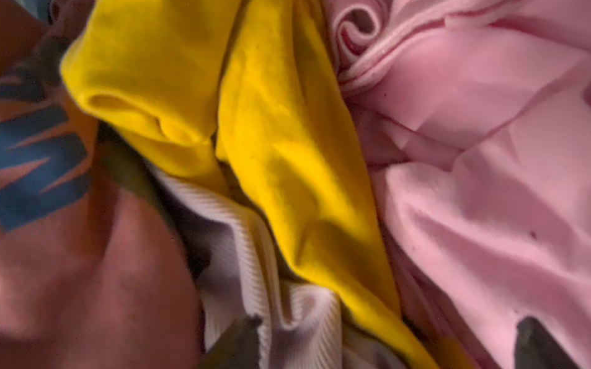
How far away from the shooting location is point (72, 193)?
5.70 inches

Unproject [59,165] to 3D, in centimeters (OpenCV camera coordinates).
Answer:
(-6.7, -0.7, 14.2)

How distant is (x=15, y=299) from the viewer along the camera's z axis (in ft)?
0.468

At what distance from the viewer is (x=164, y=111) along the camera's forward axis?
12.8 centimetres

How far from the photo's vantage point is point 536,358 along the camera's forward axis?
0.083 m

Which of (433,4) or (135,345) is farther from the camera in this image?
(135,345)

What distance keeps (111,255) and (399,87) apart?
106 mm

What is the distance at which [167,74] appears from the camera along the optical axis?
0.125 m

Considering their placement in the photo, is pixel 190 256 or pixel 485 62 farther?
pixel 190 256

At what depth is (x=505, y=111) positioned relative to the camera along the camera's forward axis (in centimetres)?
11.7

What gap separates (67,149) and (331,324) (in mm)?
95

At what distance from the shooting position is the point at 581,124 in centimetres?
8.7

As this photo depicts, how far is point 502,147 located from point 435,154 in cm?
2.7

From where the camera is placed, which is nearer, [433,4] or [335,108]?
[433,4]

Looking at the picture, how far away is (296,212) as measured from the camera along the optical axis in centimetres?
14.1

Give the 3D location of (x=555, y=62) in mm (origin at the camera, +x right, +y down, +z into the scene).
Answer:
(70, -30, 98)

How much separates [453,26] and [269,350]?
4.44 inches

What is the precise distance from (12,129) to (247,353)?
0.093m

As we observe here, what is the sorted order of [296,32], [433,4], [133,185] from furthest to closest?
[133,185], [296,32], [433,4]

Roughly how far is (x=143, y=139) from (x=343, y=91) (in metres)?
0.068

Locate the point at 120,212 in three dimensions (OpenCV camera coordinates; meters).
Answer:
(-0.054, 0.006, 0.155)

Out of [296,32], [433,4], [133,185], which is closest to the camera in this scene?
[433,4]

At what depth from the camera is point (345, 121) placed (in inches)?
5.77
